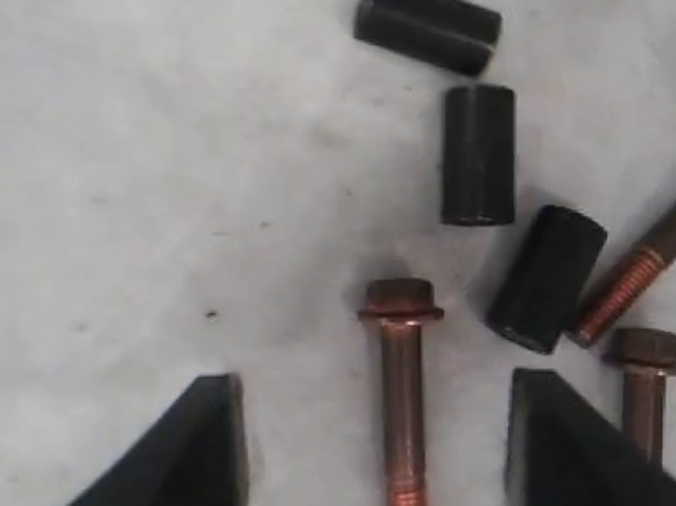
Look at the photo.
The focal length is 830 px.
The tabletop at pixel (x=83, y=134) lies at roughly 0.200 meters from the camera.
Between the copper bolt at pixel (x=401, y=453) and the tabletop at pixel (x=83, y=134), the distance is 0.107 meters.
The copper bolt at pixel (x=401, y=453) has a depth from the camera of 0.198 meters.
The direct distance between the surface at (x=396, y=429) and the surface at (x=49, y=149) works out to 0.106 meters.
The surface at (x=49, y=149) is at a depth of 0.199 meters.
